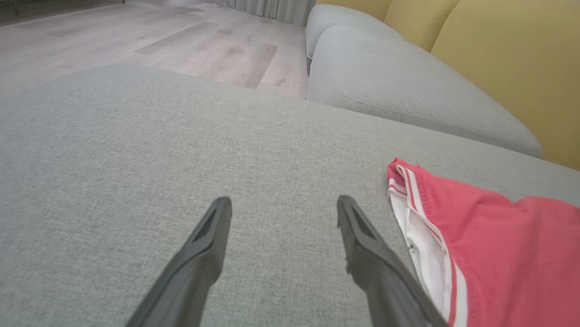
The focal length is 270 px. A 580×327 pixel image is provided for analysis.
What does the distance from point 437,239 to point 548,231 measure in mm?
95

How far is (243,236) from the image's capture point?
18.2cm

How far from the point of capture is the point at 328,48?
1053mm

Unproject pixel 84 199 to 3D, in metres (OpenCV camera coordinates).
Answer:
(-0.145, 0.025, 0.180)

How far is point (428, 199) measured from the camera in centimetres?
22.8

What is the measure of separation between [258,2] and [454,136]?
11.313ft

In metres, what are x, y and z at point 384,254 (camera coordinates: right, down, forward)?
(0.027, 0.026, 0.075)

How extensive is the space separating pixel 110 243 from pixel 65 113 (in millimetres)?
187

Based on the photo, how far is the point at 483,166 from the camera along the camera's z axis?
1.110 feet

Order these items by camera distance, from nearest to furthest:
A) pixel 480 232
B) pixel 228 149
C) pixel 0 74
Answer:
pixel 480 232, pixel 228 149, pixel 0 74

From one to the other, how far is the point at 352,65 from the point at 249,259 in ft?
2.322

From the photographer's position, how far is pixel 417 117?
60.0 centimetres

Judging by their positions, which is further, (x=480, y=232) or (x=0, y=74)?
(x=0, y=74)

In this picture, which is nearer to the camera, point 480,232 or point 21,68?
point 480,232

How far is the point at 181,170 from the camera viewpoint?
0.728 ft

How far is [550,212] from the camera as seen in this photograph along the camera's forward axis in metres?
0.223

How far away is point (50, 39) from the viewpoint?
4.498 ft

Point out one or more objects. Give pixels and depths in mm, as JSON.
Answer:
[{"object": "garment", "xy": [523, 269], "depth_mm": 173}]
